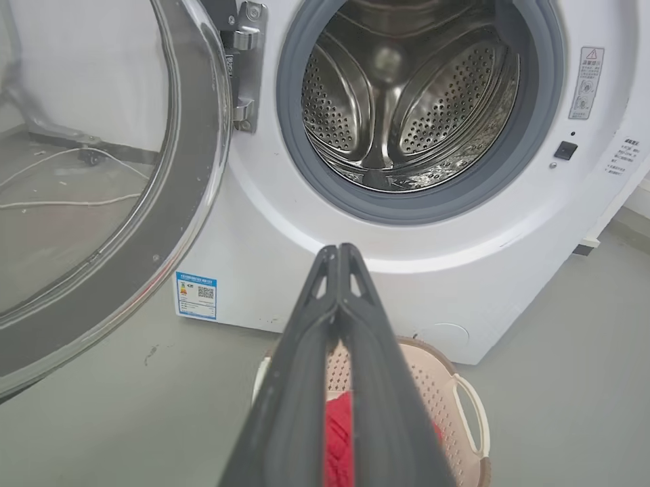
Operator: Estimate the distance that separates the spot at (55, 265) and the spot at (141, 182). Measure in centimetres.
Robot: 9
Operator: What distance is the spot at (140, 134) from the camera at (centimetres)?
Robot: 27
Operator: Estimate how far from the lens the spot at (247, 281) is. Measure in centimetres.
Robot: 57
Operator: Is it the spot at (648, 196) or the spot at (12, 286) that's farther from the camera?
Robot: spot at (648, 196)
